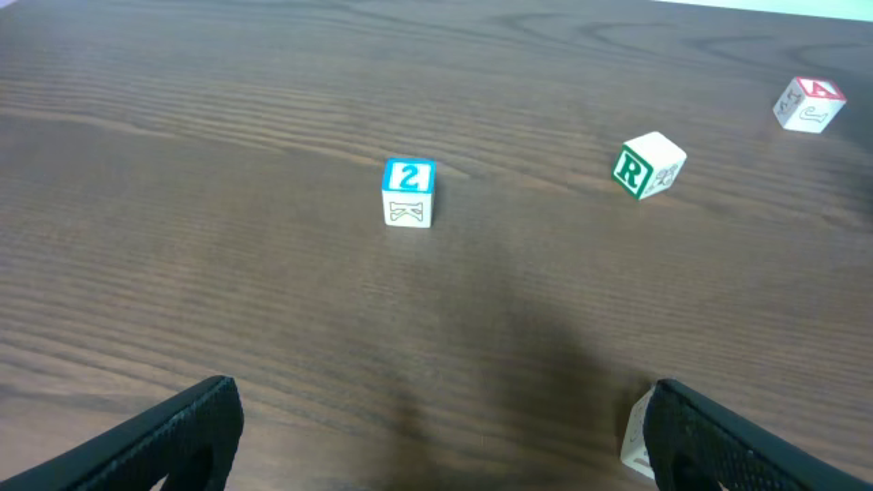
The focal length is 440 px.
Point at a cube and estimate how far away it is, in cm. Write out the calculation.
Pixel: (411, 172)
Edges: (408, 158), (408, 225)
Size in the image = 225 − 158 = 67 px
Physical size ≈ 4.1 cm
Distance = focal length × physical size / size in the image = 440 × 4.1 / 67 = 26.9 cm
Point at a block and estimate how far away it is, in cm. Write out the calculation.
Pixel: (810, 102)
Edges: (787, 88), (828, 121)
Size in the image = √((828 − 787)² + (121 − 88)²) = 53 px
Physical size ≈ 4.0 cm
Distance = focal length × physical size / size in the image = 440 × 4.0 / 53 = 33.2 cm
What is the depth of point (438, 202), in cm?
29.4
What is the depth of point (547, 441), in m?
0.201
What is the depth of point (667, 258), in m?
0.271
